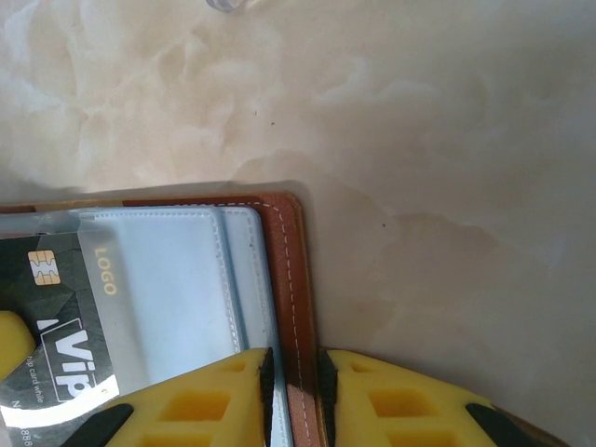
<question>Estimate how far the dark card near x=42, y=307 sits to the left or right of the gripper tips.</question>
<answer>It's 84 millimetres left.</answer>
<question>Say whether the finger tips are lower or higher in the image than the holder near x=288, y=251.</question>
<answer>The finger tips are lower in the image.</answer>
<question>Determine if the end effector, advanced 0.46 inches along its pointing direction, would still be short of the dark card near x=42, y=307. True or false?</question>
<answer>True</answer>
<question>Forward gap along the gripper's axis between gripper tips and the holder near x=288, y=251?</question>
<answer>That'd be 7 millimetres.</answer>
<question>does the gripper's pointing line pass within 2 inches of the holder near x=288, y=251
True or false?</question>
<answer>True</answer>
